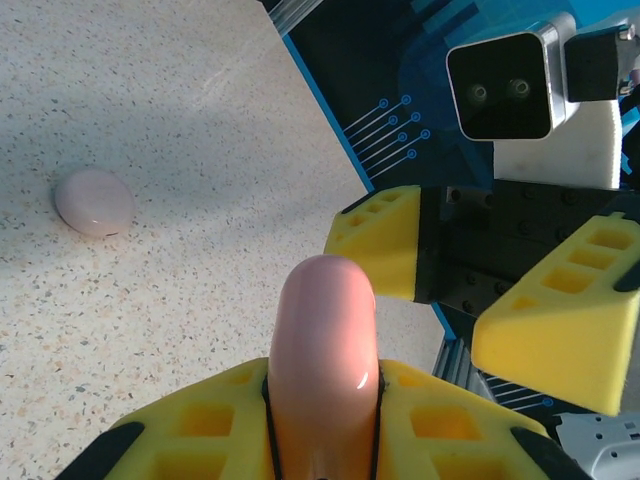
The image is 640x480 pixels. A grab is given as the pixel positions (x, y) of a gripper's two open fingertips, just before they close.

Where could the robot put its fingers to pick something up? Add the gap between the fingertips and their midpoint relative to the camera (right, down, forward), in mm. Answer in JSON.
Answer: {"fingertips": [[45, 171], [134, 240]], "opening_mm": 70, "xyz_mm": [-156, -22, 266]}

